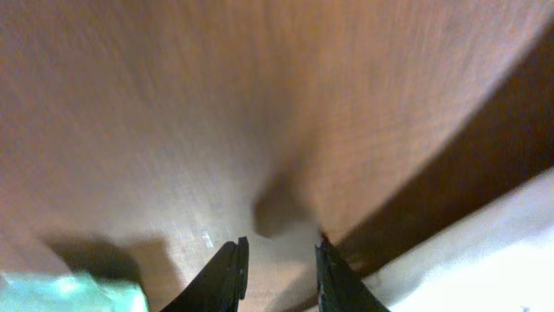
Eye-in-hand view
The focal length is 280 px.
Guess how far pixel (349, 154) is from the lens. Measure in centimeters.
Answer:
7.9
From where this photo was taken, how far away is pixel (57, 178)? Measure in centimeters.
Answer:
12.1
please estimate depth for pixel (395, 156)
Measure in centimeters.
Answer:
7.5
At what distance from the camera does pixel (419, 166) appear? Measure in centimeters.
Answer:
7.5
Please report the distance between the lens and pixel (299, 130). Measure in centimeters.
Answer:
8.0
